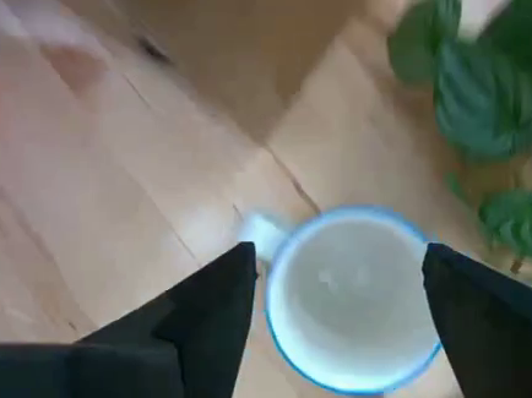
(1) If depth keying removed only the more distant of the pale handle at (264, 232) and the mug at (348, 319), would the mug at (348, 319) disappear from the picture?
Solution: no
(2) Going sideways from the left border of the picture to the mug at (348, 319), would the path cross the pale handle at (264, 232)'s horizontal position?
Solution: yes
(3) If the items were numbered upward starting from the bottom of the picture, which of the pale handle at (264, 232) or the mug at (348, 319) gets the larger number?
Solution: the pale handle
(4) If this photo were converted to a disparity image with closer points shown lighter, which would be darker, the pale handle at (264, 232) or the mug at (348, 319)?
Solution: the pale handle
